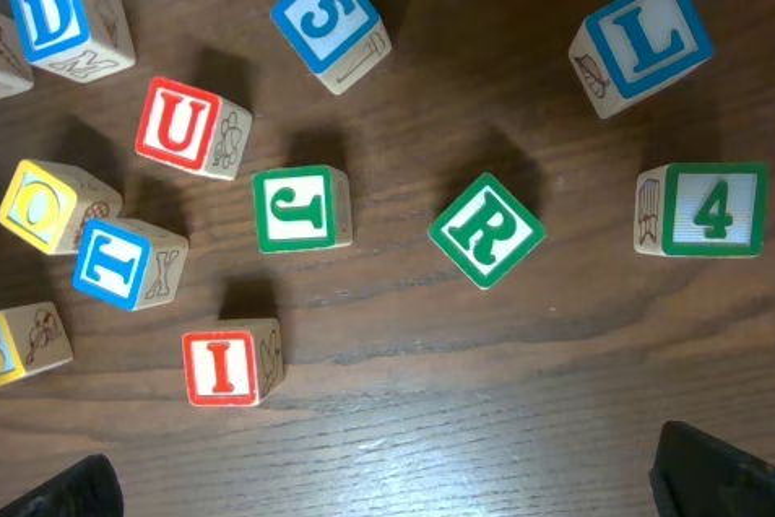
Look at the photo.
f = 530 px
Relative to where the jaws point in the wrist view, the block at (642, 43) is 7.4 cm up.
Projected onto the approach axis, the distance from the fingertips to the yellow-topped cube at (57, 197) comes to 13.4 cm.
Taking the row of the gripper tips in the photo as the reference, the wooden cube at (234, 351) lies above it.
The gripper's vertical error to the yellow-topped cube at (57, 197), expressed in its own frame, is 1.8 cm up.
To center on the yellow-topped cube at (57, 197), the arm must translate left.
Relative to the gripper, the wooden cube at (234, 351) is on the left.
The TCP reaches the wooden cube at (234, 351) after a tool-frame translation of 5.2 cm left, 3.5 cm down and 10.3 cm forward.
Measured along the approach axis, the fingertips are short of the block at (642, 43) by 11.3 cm.
